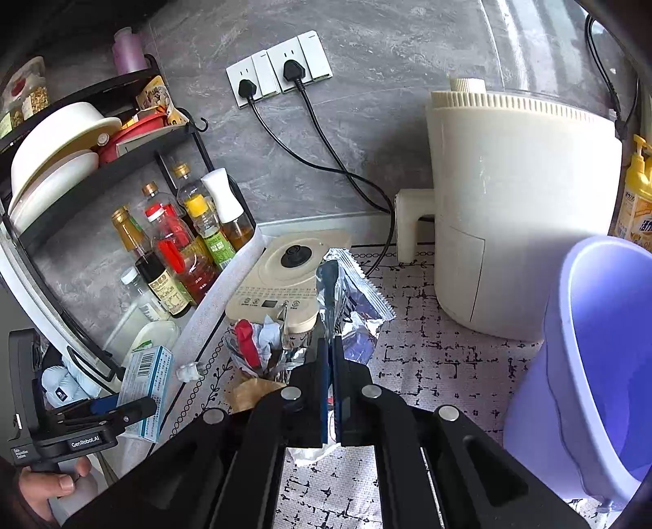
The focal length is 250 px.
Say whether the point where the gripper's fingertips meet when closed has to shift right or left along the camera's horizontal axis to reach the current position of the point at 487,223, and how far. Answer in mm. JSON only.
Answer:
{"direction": "right", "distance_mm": 130}

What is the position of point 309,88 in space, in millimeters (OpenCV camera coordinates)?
(-26, -300, 311)

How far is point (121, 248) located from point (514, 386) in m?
0.706

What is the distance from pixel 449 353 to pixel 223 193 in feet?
1.478

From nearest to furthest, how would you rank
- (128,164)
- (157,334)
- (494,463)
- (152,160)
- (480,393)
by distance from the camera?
(494,463)
(480,393)
(128,164)
(157,334)
(152,160)

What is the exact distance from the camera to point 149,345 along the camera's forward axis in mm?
365

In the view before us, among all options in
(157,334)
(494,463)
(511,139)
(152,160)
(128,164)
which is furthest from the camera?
(152,160)

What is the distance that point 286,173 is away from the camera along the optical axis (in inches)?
17.09

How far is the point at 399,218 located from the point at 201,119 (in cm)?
42.8

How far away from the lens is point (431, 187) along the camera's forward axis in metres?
0.370

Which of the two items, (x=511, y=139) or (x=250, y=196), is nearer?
(x=511, y=139)

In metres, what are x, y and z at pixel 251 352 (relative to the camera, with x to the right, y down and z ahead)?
(-0.079, 0.078, 0.250)

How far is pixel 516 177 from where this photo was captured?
0.130 meters

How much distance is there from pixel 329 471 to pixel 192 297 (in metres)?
0.377

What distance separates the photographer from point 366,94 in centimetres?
29.8

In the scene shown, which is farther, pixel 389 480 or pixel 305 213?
pixel 305 213

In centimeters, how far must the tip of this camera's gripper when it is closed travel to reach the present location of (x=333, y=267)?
4.4

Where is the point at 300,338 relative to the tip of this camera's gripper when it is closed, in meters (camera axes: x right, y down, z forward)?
(-0.036, 0.045, 0.205)

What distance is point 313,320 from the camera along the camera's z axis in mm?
323

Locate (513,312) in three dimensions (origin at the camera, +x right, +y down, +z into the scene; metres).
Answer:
(0.192, 0.035, 0.203)

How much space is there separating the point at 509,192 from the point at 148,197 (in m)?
0.593

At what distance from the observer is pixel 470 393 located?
8.31 inches

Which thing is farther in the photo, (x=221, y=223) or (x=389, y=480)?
(x=221, y=223)

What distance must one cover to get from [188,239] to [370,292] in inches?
14.64

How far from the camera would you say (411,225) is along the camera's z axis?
12.21 inches

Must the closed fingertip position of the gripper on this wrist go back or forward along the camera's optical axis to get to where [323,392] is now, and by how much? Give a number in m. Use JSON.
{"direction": "back", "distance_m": 0.046}

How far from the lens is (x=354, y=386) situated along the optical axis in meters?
0.084
